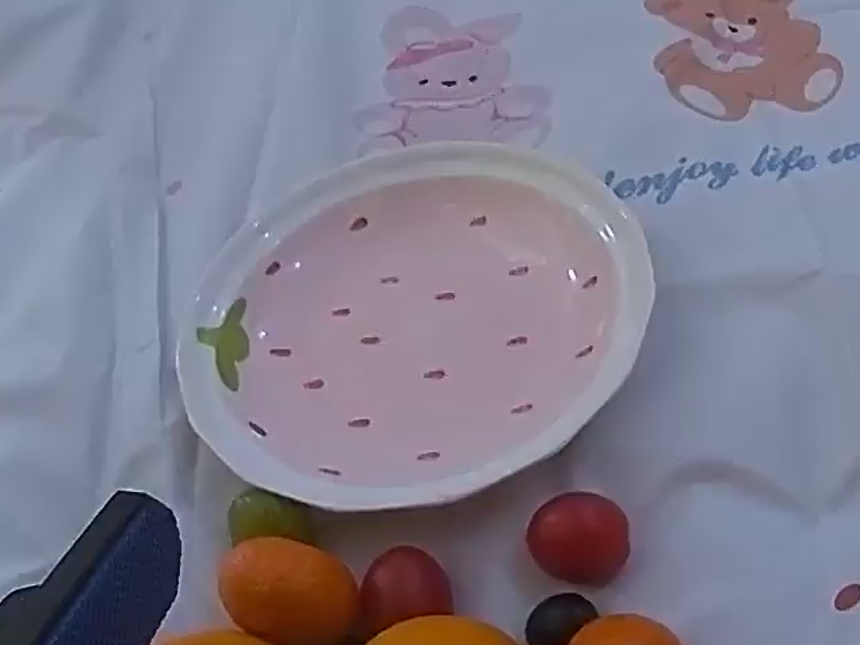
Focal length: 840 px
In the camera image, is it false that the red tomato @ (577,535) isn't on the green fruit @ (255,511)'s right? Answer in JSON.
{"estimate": "yes"}
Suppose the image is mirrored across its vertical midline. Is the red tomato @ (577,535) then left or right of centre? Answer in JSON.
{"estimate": "left"}
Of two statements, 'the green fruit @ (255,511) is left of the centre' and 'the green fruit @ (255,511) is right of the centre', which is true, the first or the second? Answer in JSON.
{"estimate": "the first"}
